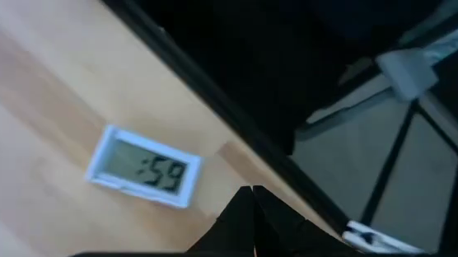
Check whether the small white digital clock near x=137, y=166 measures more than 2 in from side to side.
No.
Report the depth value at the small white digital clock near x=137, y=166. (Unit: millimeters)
Approx. 159 mm.
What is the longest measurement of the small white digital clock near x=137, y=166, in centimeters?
Approx. 6.1 cm.
